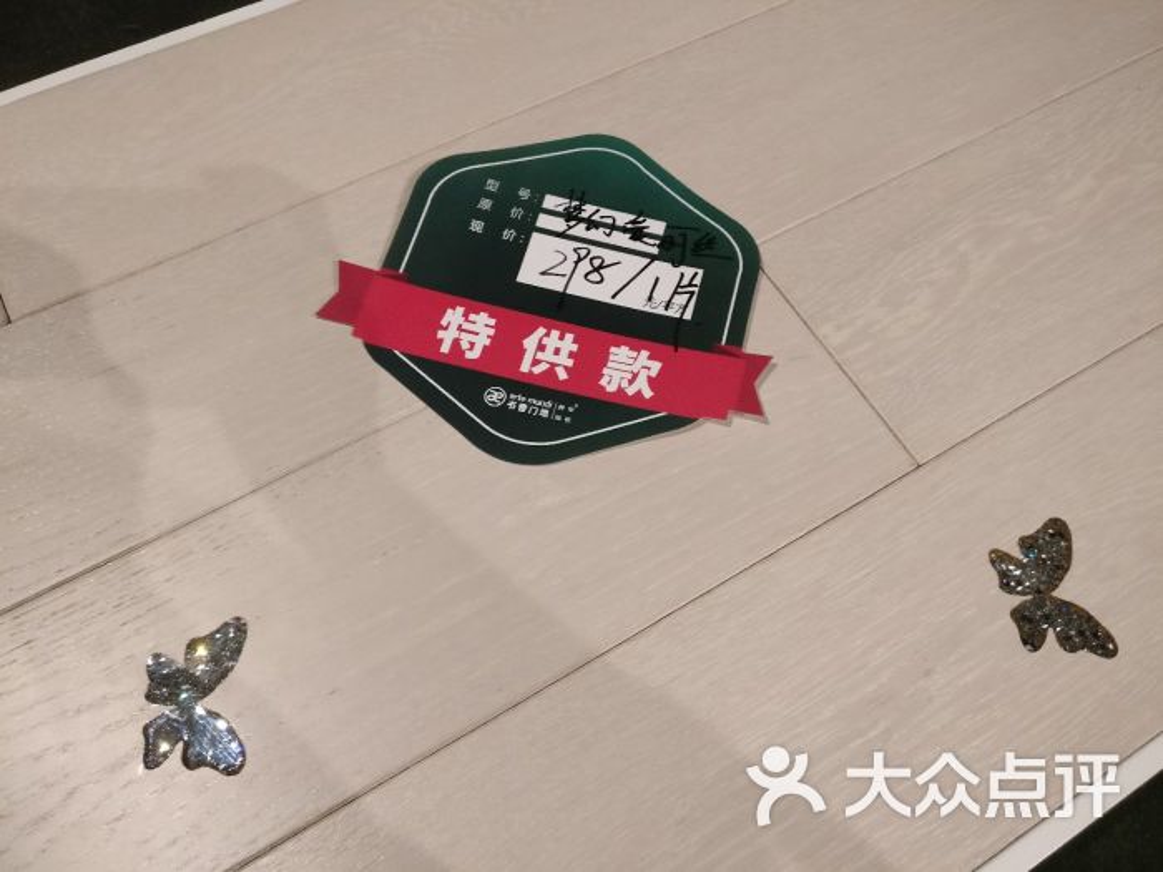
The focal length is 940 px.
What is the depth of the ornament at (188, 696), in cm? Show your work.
Edges: (232, 617), (230, 776)
Actual size ≈ 8.3 cm
Apparent size = √((232 - 230)² + (776 - 617)²) = 159 px
Depth = focal length × actual size / apparent size = 940 × 8.3 / 159 = 49.1 cm
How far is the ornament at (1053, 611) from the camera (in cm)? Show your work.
Edges: (1051, 517), (1109, 659)
Actual size ≈ 8.6 cm
Apparent size = √((1109 - 1051)² + (659 - 517)²) = 153 px
Depth = focal length × actual size / apparent size = 940 × 8.6 / 153 = 52.8 cm
